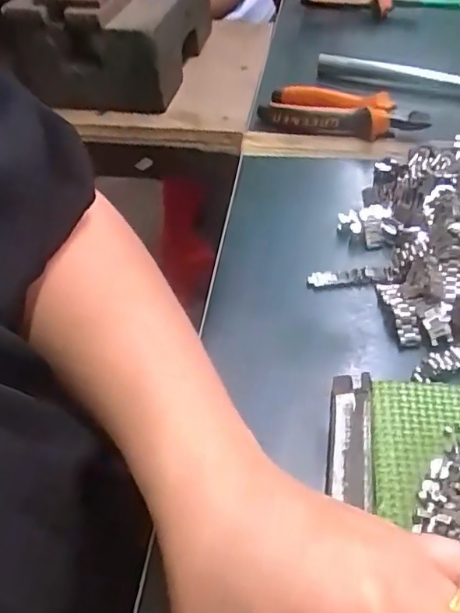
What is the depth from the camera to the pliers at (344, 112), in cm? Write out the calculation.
Edges: (257, 109), (431, 124)
Real size across the line of sight ≈ 15.4 cm
Size in pixels = √((431 - 257)² + (124 - 109)²) = 175 px
Focal length ≈ 570 px
Depth = focal length × real size / size in pixels = 570 × 15.4 / 175 = 50.2 cm
